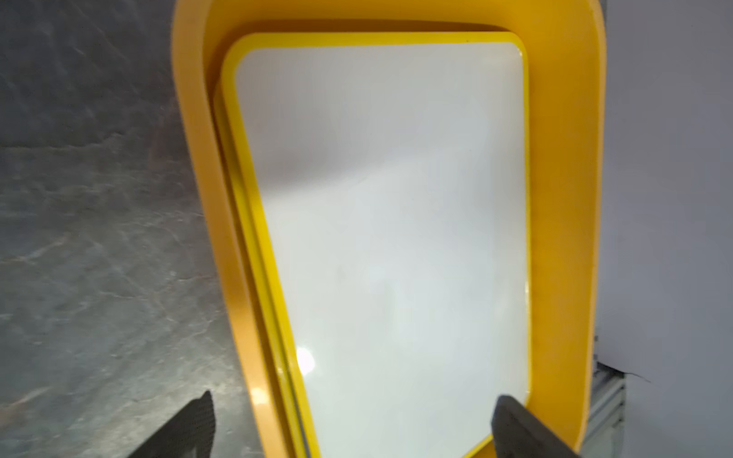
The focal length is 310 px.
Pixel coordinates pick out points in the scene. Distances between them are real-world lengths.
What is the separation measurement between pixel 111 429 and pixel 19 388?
4.4 centimetres

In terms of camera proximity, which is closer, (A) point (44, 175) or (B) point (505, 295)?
(A) point (44, 175)

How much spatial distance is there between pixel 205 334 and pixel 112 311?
0.05 meters

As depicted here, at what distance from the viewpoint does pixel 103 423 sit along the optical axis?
14.4 centimetres

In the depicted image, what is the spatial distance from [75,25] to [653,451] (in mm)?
749

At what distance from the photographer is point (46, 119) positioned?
0.404 ft

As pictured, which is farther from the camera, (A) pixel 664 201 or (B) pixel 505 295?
(A) pixel 664 201

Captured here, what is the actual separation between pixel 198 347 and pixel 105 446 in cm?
6.3

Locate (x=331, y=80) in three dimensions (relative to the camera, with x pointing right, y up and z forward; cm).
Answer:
(-1.7, 6.4, 14.5)

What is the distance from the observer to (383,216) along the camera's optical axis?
0.17m

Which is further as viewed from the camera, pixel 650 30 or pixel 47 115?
pixel 650 30

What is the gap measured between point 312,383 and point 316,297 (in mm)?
45

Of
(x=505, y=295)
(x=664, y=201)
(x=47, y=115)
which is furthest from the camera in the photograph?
(x=664, y=201)

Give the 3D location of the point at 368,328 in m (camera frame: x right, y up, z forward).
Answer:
(0.001, -0.054, 0.175)

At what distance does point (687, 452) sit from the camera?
1.423 ft

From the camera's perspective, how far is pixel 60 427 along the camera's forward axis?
0.14 m

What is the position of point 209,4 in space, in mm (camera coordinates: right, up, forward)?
(-50, 66, 96)

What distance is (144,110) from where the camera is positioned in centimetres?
14.1

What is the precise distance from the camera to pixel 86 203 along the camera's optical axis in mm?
133

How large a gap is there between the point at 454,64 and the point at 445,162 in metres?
0.05

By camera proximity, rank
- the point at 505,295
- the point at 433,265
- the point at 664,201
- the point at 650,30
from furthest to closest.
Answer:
the point at 664,201
the point at 650,30
the point at 505,295
the point at 433,265

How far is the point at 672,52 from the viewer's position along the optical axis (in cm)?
34.3

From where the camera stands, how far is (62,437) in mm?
136
